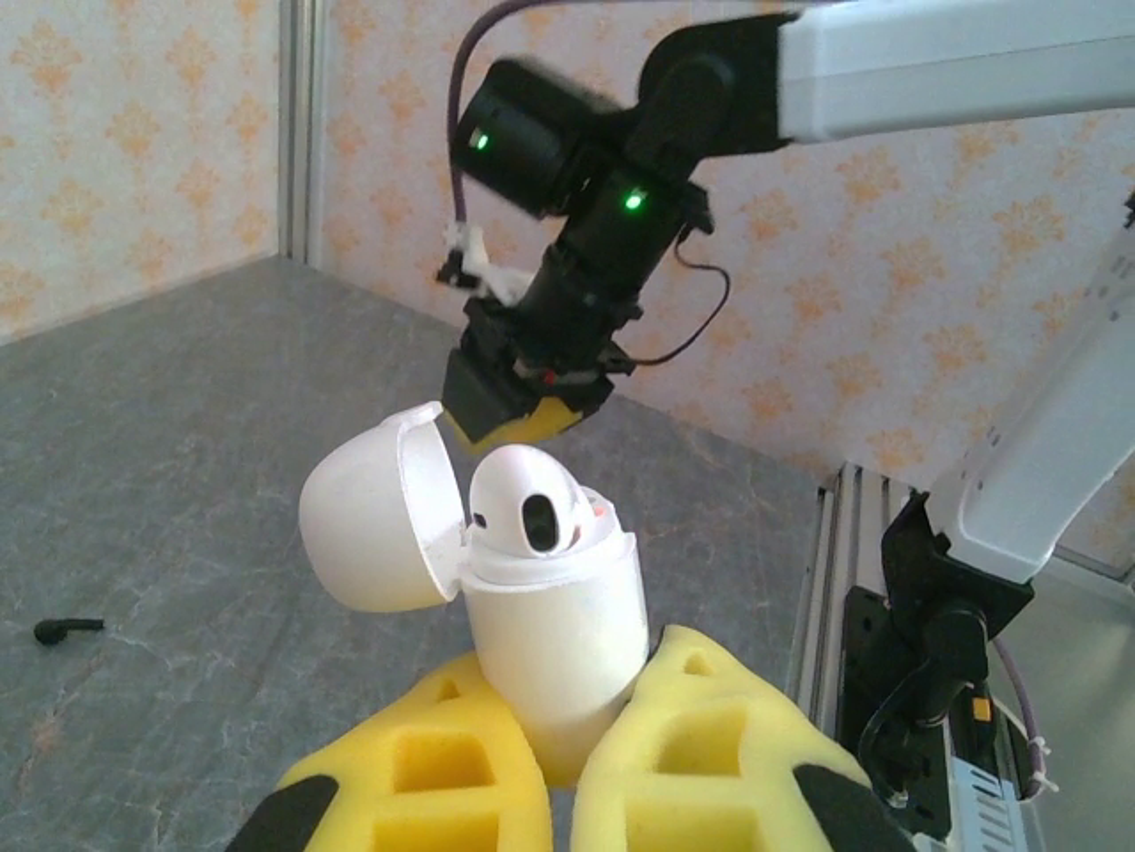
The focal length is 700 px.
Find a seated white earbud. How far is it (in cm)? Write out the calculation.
Location: (532, 506)
Edge pixels: (470, 501), (587, 501)
Span in pixels = 587 − 470 = 117 px
Actual span ≈ 1.4 cm
Distance = focal length × actual span / span in pixels = 700 × 1.4 / 117 = 8.4 cm
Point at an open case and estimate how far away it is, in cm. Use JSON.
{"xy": [540, 606], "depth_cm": 7.9}
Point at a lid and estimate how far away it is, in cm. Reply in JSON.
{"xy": [371, 506], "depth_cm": 10.1}
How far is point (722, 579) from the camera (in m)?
0.563
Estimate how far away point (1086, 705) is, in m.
0.542
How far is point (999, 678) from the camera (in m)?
0.548
